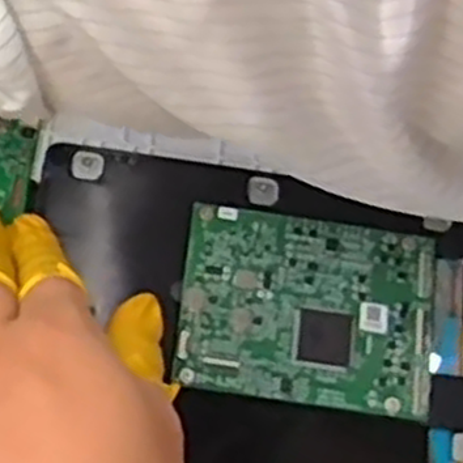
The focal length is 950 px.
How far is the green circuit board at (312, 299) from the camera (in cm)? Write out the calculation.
Opposite edges: (181, 292), (429, 329)
Physical size ≈ 9.6 cm
Size in the image = √((429 − 181)² + (329 − 292)²) = 251 px
Depth = focal length × physical size ÷ size in the image = 950 × 9.6 ÷ 251 = 36.3 cm
